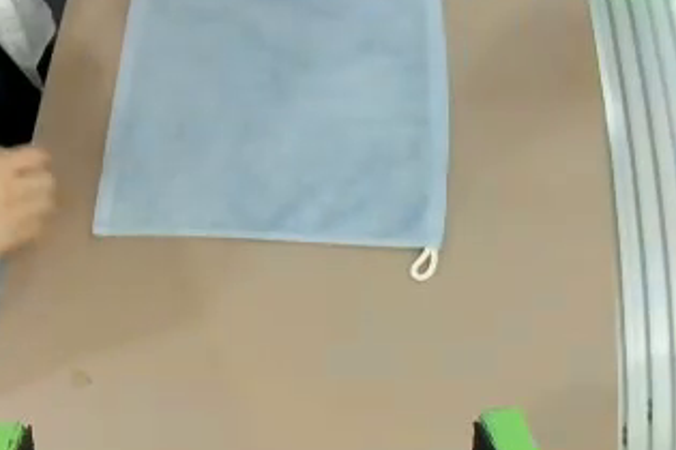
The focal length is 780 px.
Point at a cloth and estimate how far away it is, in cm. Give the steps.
Position in the image: (284, 88)
Opposite edges: (115, 91), (448, 105)
Apparent size = √((448 - 115)² + (105 - 91)²) = 333 px
Physical size ≈ 35.0 cm
Depth = focal length · physical size / apparent size = 780 · 35.0 / 333 = 82.0 cm
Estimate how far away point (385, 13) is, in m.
0.812
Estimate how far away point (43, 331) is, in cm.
73.3
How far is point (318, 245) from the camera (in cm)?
72.7
